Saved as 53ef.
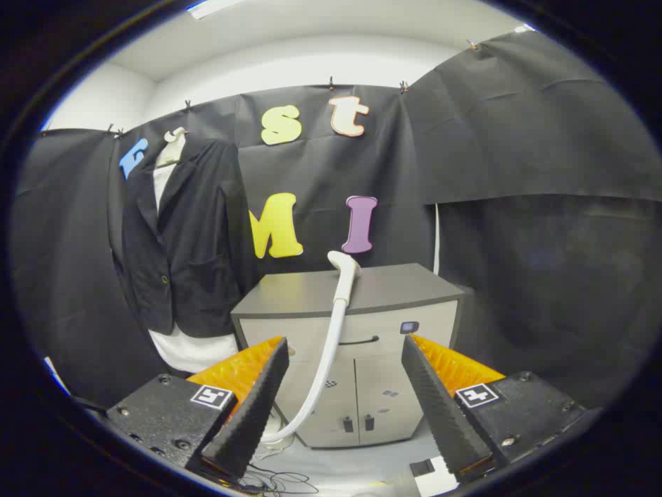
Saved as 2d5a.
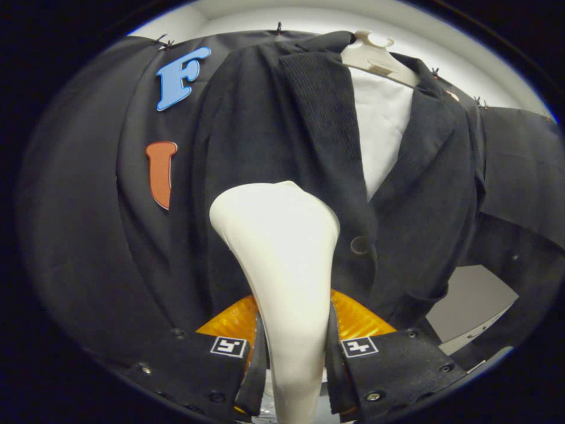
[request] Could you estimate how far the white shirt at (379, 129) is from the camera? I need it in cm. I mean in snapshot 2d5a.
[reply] 15.4
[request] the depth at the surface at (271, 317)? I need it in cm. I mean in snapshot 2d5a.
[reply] 9.3
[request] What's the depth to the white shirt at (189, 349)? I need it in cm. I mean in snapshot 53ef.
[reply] 49.3
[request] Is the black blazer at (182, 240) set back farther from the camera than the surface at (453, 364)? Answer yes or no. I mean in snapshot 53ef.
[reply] Yes
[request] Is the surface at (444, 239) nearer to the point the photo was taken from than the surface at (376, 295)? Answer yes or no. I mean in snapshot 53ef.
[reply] No
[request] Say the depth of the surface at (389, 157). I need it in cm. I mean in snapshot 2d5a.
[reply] 16.0
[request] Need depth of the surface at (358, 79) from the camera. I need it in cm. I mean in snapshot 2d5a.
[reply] 14.2
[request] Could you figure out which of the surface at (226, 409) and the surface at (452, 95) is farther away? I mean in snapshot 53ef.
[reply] surface at (452, 95)
